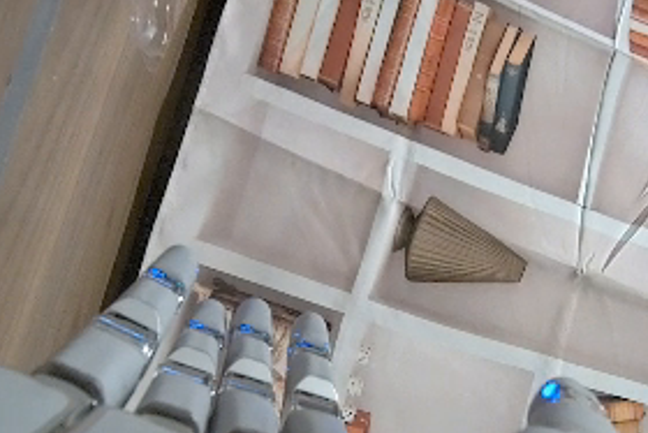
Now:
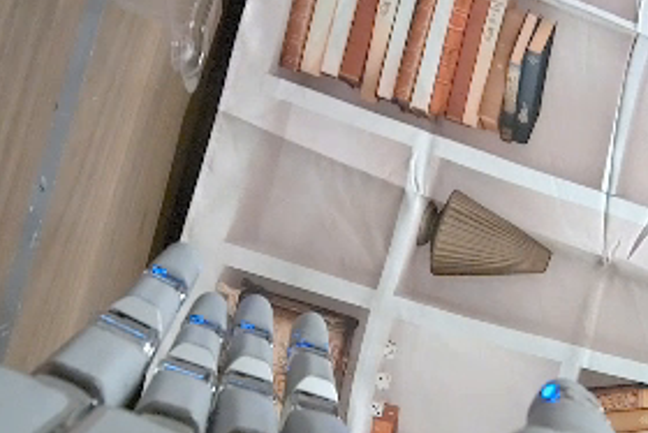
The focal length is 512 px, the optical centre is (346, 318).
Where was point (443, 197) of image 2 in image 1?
[419, 204]
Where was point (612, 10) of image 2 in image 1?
[591, 26]
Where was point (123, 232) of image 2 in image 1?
[87, 221]
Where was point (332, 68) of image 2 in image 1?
[311, 71]
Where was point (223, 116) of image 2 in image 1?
[199, 114]
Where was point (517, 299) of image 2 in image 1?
[491, 308]
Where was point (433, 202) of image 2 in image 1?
[410, 208]
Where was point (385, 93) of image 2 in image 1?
[364, 98]
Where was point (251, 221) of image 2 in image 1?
[224, 219]
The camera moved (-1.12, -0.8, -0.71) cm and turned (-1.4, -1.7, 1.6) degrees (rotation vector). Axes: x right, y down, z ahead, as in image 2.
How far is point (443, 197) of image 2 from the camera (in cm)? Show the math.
Match in image 1: (419, 204)
Lens distortion: small, but non-square pixels can throw off triangulation
Depth ≈ 48.2 cm
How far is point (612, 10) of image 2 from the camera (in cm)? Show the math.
Match in image 1: (591, 26)
Lens distortion: small, but non-square pixels can throw off triangulation
Depth ≈ 52.6 cm
